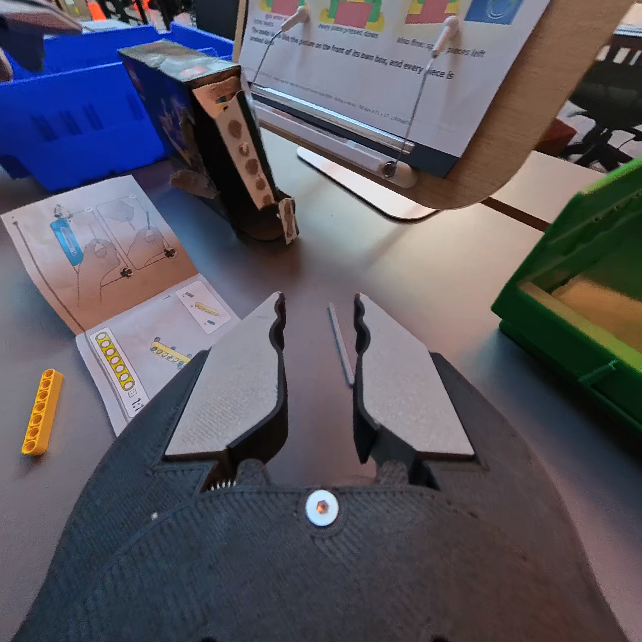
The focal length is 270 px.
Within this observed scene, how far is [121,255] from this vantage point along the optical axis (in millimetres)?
217

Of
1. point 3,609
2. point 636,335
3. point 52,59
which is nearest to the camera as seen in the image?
point 3,609

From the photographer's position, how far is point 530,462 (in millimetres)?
61

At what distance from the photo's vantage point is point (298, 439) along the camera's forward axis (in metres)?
0.163

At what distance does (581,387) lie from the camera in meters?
0.162

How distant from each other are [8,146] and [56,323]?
0.220m

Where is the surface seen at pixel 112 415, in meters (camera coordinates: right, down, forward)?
(-0.131, 0.059, 0.169)

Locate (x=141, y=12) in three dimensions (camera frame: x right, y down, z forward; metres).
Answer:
(-2.531, -4.328, 3.814)

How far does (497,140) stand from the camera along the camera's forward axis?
18.2cm

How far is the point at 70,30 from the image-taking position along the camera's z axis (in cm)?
30.1

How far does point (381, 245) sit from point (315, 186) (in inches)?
5.18

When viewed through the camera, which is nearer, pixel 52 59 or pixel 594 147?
pixel 52 59

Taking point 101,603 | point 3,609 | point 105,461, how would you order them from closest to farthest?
point 101,603 < point 105,461 < point 3,609

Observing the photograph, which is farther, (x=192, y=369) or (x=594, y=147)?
(x=594, y=147)

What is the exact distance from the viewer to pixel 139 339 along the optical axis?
201 millimetres

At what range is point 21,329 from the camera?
213 mm

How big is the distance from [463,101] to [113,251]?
0.281m

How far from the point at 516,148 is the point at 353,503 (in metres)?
0.228

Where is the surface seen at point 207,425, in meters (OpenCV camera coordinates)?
(-0.029, 0.026, 0.068)

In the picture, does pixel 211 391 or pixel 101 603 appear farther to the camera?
pixel 211 391

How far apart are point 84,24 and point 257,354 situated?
2131 millimetres

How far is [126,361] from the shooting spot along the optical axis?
0.628 ft

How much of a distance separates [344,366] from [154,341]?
142 millimetres
